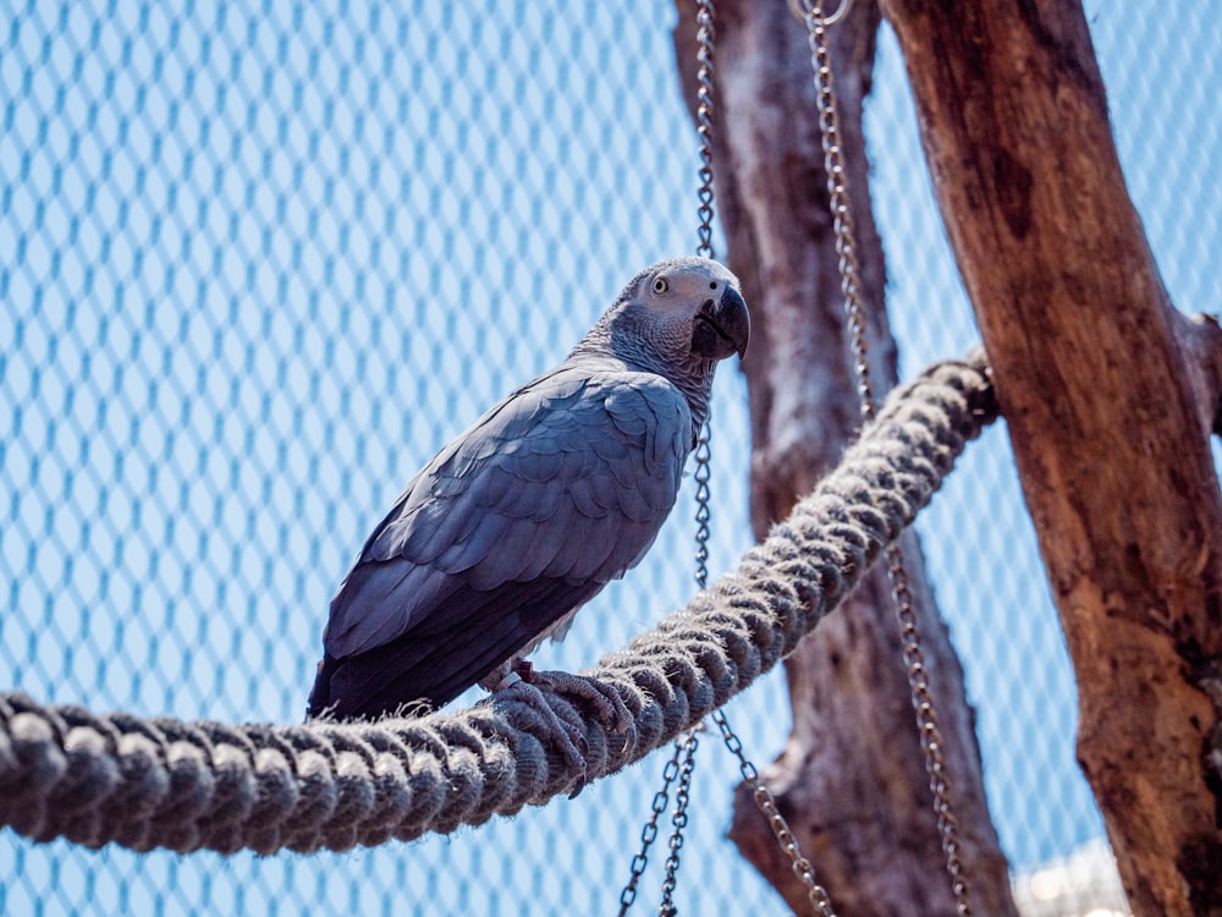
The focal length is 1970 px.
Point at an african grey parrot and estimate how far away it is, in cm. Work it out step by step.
Location: (532, 503)
Opposite edges: (334, 715), (737, 283)
Apparent size = √((737 − 334)² + (715 − 283)²) = 591 px
Physical size ≈ 30.0 cm
Distance = focal length × physical size / apparent size = 1970 × 30.0 / 591 = 100.0 cm
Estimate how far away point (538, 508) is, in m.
0.990
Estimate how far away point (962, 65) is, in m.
1.113
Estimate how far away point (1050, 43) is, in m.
1.104
